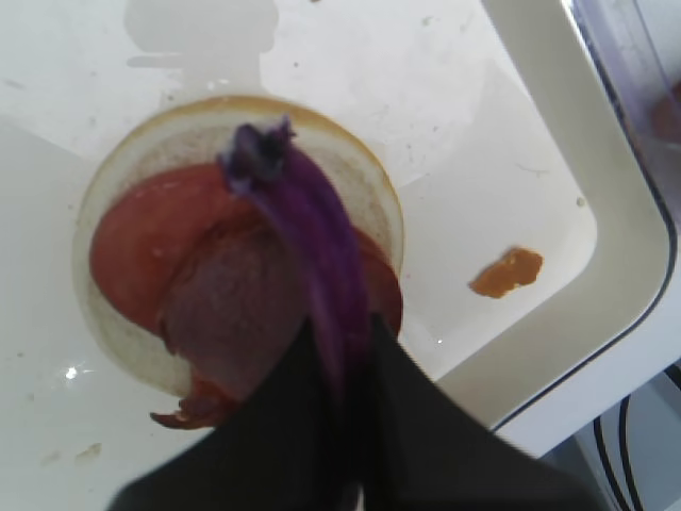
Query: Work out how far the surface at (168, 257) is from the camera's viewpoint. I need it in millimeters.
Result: I'd say 131 mm.
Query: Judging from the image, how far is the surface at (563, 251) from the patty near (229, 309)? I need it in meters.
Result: Estimated: 0.122 m.
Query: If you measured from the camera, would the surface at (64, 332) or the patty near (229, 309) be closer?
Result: Looks like the patty near (229, 309).
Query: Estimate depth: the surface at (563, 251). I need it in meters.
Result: 0.186 m.
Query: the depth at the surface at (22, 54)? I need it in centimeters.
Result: Roughly 13.0 cm.
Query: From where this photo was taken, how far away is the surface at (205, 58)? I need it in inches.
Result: 5.4 in, roughly.
